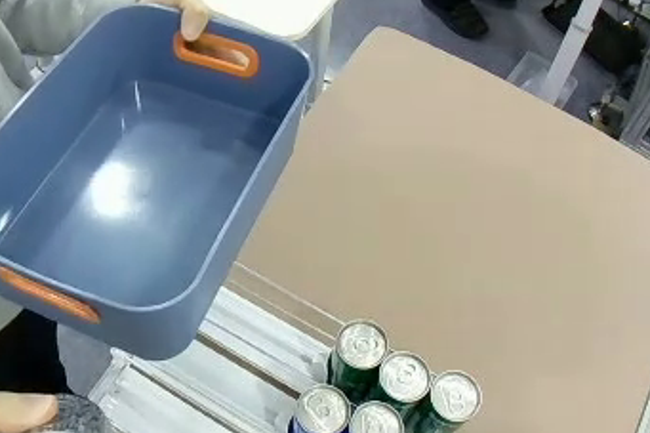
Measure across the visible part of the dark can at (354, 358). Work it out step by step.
Real size ~ 4.6 cm
Edges: (334, 349), (378, 368)
Apparent size = sqrt((378 - 334)**2 + (368 - 349)**2) = 48 px
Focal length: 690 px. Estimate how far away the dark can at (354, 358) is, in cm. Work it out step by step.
Distance from the camera = focal length * real size / apparent size = 690 * 4.6 / 48 = 66.1 cm
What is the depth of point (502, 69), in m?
2.206
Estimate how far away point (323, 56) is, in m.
1.429
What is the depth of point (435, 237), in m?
0.881
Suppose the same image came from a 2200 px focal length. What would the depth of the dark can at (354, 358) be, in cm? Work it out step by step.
Distance from the camera = focal length * real size / apparent size = 2200 * 4.6 / 48 = 210.8 cm
